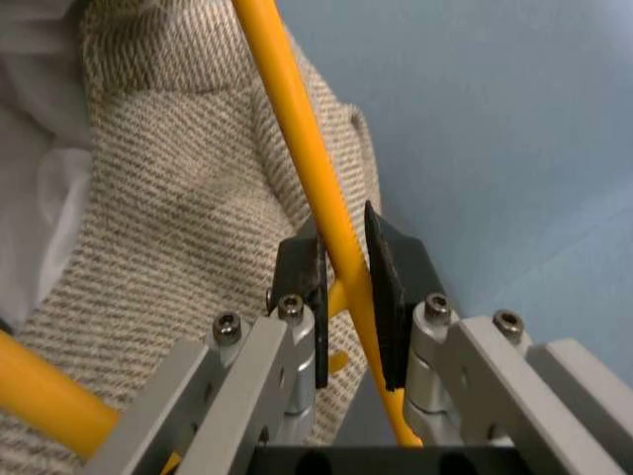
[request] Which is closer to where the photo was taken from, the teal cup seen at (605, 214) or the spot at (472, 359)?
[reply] I can't answer that: there isn't a teal cup in the photo.
[request] How far does the spot at (426, 405) lie from the point of view of this shot?
[reply] 9.2 centimeters, roughly.
[request] Where in the image do you see a yellow bar, and how far from the camera (in centimeters)?
[reply] (298, 120), 10.8 centimeters
[request] How far back from the lens is the spot at (389, 246)?
[reply] Around 11.3 centimeters.
